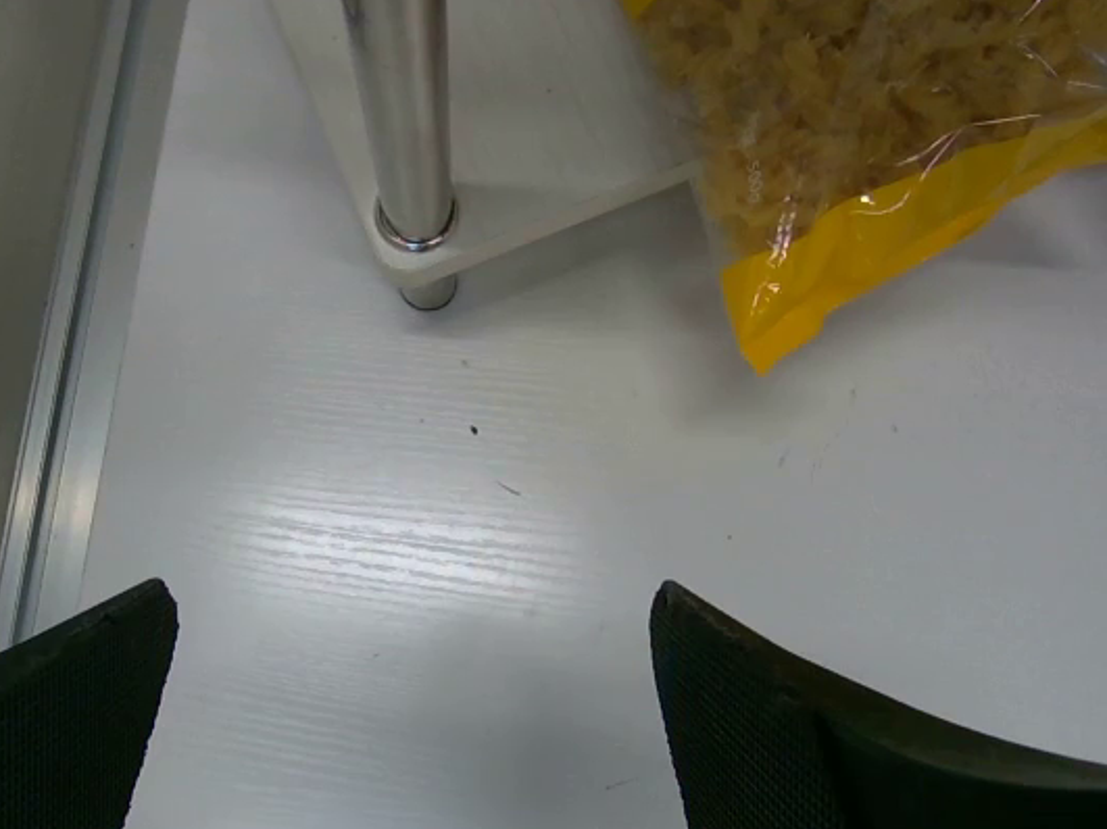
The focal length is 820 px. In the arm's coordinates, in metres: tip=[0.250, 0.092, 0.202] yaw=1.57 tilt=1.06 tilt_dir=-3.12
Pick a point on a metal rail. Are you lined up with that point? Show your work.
Metal rail: at (84, 369)
Spot straight below the gripper: (439, 621)
Offset right in the picture ≈ -0.158 m
Offset up in the picture ≈ 0.108 m
Picture right, in the arm's axes = (cos(yaw), sin(yaw)) = (cos(1.57), sin(1.57)) = (0.001, 1.000)
Picture up, in the arm's axes = (-sin(yaw), cos(yaw)) = (-1.000, 0.001)
Move = offset right × picture right + offset up × picture up = -0.158 × (0.001, 1.000) + 0.108 × (-1.000, 0.001) = (-0.108, -0.158) m
Goal = tip + move = (0.250, 0.092) + (-0.108, -0.158) = (0.142, -0.066) m
Length of the move = √((-0.108)² + (-0.158)²) = 0.191 m
Lined up (within 0.02 m)? 0.191 ≥ 0.02, so no
